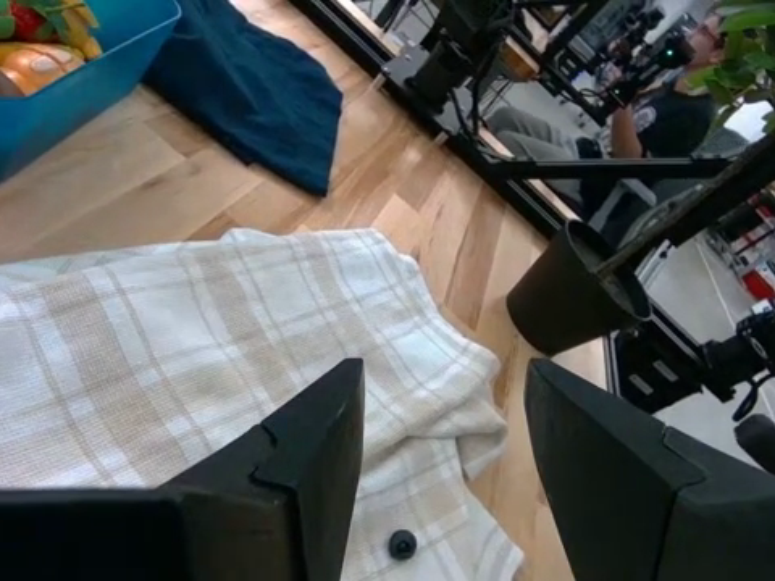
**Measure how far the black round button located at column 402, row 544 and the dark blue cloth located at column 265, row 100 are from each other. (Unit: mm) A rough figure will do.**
The estimated distance from the dark blue cloth located at column 265, row 100 to the black round button located at column 402, row 544 is 373 millimetres.

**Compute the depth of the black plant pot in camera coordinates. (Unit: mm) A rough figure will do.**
The estimated depth of the black plant pot from the camera is 492 millimetres.

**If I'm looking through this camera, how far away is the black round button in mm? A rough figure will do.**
The image puts the black round button at a depth of 285 millimetres.

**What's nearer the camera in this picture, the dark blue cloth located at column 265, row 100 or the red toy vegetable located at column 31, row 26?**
Between the dark blue cloth located at column 265, row 100 and the red toy vegetable located at column 31, row 26, the one closer to the camera is the red toy vegetable.

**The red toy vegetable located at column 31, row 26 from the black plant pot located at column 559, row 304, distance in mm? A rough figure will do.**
The vector from the red toy vegetable located at column 31, row 26 to the black plant pot located at column 559, row 304 has a length of 442 millimetres.

